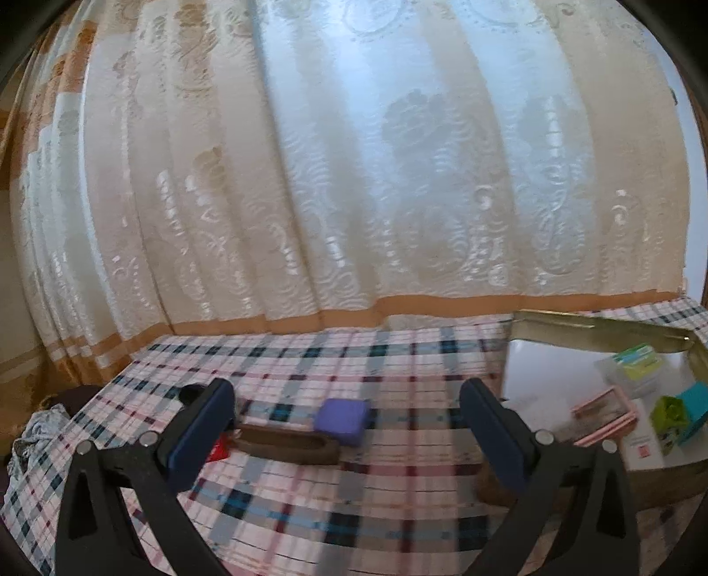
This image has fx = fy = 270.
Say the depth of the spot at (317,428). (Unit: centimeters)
20.3 centimeters
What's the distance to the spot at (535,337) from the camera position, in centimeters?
25.3 centimeters
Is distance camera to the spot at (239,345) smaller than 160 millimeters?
no
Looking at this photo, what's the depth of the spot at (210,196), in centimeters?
33.5 centimeters
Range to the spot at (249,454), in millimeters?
200 millimeters
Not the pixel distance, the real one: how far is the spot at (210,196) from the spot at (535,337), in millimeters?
463 millimeters
